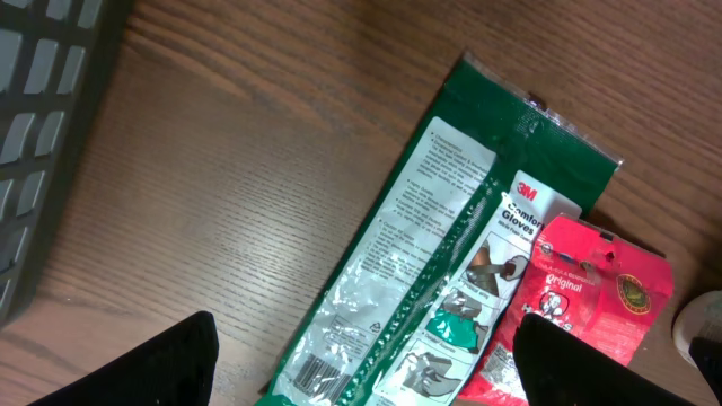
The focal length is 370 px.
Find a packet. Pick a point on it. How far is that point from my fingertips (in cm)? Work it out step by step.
Where the fingertips would meet: at (360, 332), depth ≈ 9.5 cm
Packet: at (498, 169), depth ≈ 25.1 cm
Forward = object depth - fingertip depth = 25.1 - 9.5 = 15.6 cm
Right of the fingertips ≈ 9.3 cm
Down from the fingertips ≈ -5.7 cm
Distance = sqrt(forward^2 + right^2 + down^2) = sqrt(15.6^2 + 9.3^2 + (-5.7)^2) = 19.0 cm
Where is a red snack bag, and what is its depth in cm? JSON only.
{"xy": [598, 283], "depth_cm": 25.0}
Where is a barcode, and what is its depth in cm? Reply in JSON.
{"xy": [319, 381], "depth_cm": 27.9}
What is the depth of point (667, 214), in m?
0.273
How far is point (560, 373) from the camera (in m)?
0.073
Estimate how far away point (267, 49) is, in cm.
23.9
